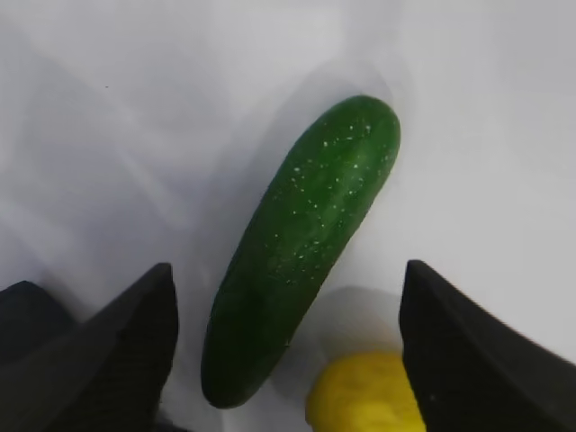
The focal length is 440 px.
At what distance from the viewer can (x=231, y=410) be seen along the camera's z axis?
276 mm

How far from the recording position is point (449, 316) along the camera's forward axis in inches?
3.49

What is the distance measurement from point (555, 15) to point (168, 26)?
0.208 metres

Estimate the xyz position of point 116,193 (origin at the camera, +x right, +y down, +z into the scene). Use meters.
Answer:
(-0.111, -0.004, 0.283)

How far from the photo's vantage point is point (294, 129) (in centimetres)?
25.1

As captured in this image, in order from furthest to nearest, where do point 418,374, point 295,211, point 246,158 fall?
point 246,158
point 295,211
point 418,374

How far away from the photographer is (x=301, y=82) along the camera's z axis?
9.77 inches

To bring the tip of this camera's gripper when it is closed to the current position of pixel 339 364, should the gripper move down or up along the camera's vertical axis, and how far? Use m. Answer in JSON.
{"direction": "down", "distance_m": 0.061}

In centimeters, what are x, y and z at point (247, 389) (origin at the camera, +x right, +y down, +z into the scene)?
(-2.3, 10.0, 23.4)

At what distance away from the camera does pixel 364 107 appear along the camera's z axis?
0.685 ft

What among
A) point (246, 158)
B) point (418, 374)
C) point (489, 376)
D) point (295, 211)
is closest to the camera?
point (489, 376)

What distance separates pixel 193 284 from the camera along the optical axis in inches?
10.81

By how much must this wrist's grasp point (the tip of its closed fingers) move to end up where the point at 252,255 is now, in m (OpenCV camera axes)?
(-0.017, 0.002, 0.097)

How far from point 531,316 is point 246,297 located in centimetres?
14.5

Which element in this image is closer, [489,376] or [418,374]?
[489,376]

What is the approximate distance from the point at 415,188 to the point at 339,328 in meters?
0.090

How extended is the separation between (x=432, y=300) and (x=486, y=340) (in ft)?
0.055

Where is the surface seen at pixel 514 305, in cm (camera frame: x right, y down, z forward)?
(11.5, 5.4, 22.8)

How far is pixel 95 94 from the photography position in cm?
28.2

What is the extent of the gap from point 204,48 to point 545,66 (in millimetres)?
182

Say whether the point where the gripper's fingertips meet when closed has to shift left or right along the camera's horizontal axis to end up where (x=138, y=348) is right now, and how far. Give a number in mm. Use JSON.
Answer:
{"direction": "left", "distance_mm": 31}

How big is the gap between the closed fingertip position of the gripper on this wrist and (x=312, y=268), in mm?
94

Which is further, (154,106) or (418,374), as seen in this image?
(154,106)

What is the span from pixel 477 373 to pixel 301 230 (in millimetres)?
136

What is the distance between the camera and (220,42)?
0.848ft

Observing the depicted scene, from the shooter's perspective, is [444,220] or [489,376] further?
[444,220]

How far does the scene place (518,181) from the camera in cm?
22.3
